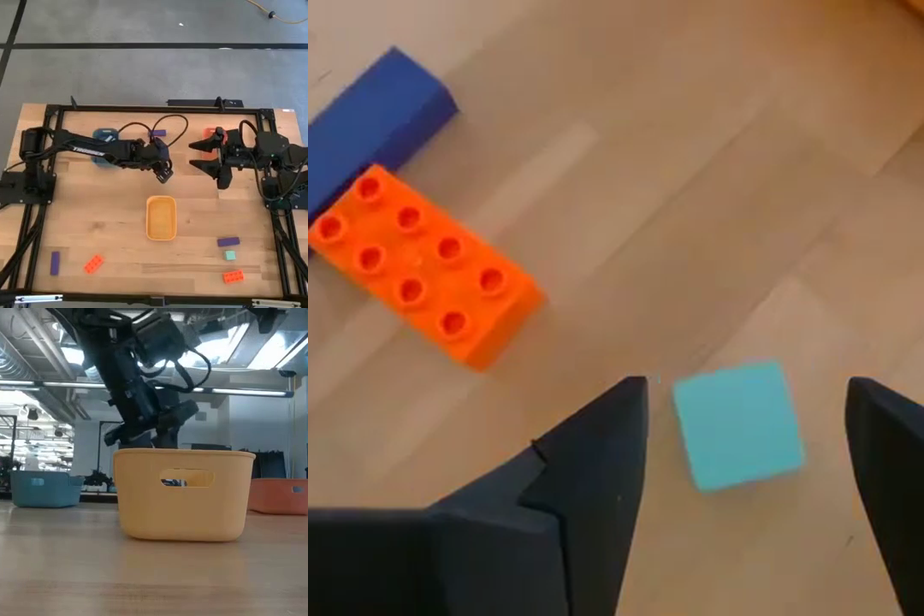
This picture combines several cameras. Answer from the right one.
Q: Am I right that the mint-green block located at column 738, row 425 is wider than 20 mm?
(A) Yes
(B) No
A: A
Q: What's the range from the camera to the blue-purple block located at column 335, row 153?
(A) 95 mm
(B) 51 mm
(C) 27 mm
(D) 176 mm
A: D
